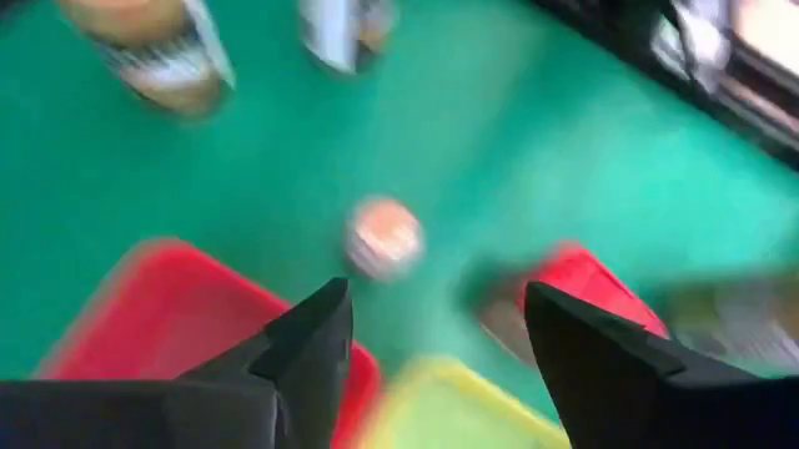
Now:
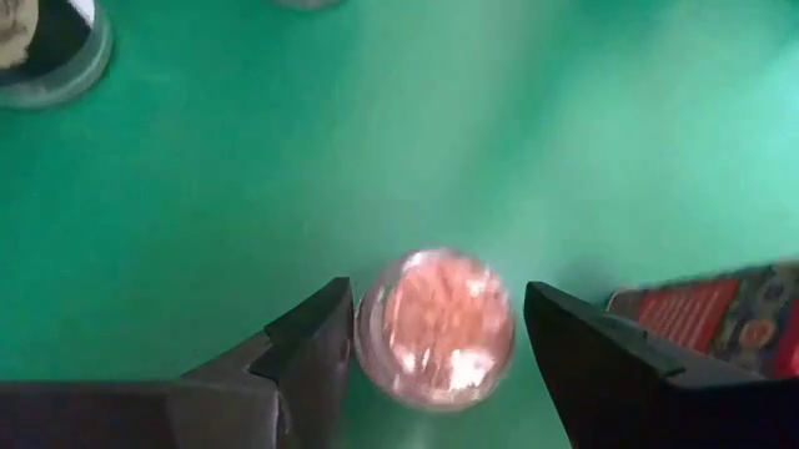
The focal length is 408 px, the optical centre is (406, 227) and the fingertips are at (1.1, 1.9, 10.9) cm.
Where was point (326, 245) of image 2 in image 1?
[337, 247]
